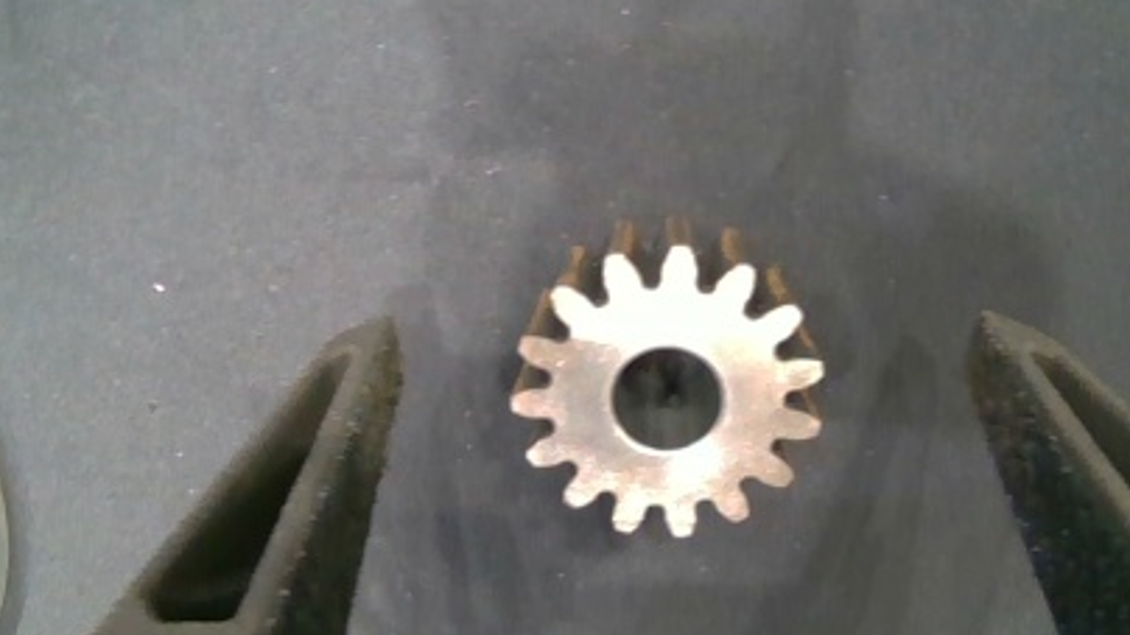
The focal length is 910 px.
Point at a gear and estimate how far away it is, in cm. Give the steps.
Position in the image: (683, 323)
Edge pixels: (545, 373), (807, 386)
Size in the image = √((807 − 545)² + (386 − 373)²) = 262 px
Real size ≈ 3.5 cm
Distance from the camera = focal length × real size / size in the image = 910 × 3.5 / 262 = 12.2 cm
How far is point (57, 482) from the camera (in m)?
0.163
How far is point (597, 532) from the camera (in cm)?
16.0
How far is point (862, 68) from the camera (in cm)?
13.0
